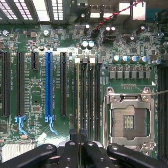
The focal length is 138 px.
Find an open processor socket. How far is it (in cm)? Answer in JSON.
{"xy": [128, 120], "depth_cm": 20.1}
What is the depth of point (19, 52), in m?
0.195
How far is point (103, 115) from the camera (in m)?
0.201
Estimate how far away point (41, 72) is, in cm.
20.1
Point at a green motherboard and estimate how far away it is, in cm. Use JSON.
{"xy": [37, 45], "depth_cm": 20.1}
